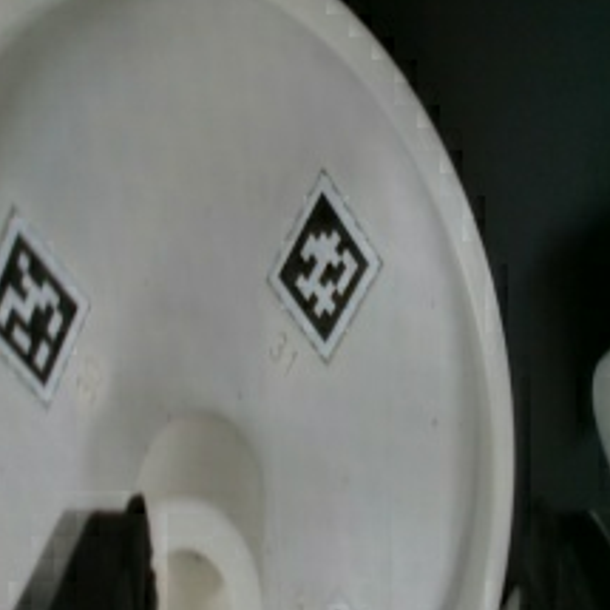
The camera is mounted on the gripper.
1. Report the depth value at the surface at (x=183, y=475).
5.2 in
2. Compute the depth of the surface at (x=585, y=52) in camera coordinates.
5.3 in
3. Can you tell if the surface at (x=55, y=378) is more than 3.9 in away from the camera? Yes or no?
yes
